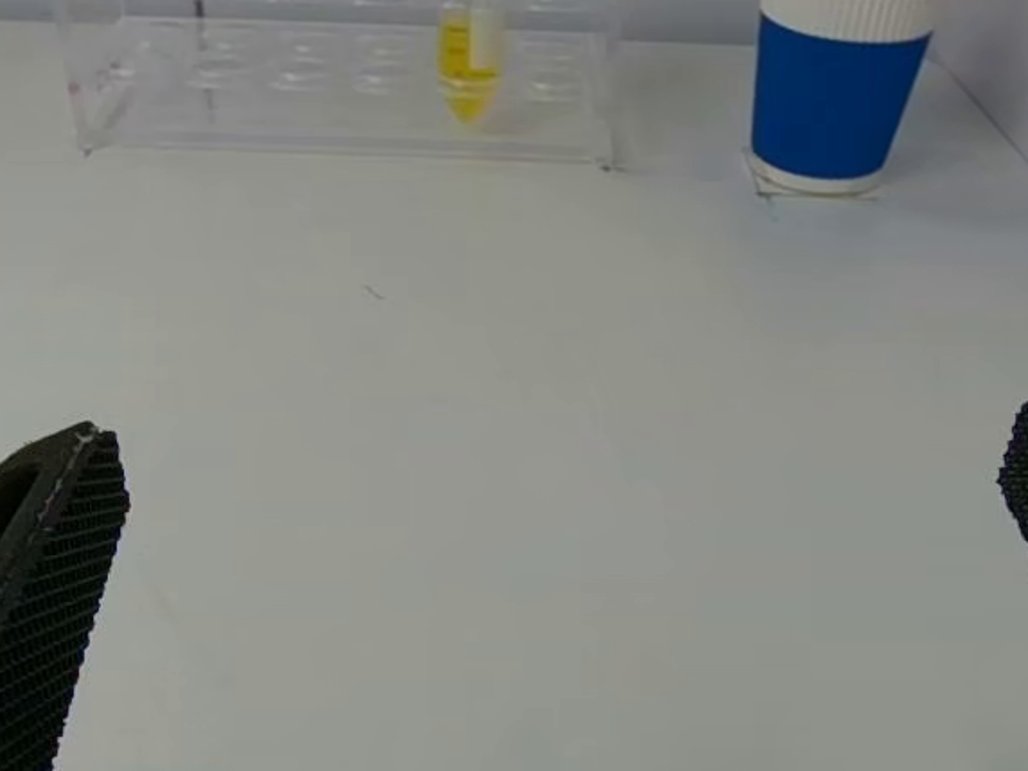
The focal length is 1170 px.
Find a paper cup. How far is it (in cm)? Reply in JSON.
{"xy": [845, 27], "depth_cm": 45.0}
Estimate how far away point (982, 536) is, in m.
0.33
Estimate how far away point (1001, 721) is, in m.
0.28
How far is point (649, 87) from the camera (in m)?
0.59
